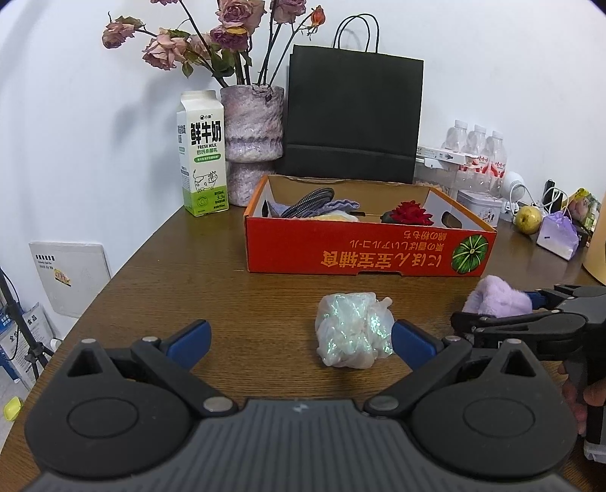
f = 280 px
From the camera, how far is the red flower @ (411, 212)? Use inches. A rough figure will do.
14 inches
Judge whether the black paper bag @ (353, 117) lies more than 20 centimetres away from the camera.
Yes
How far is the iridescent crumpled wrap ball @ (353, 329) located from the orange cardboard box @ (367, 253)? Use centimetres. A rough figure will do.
15 centimetres
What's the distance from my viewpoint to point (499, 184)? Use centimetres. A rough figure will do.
59 centimetres
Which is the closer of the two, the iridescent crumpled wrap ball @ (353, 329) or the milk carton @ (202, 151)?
The iridescent crumpled wrap ball
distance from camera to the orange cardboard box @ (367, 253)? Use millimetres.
321 millimetres
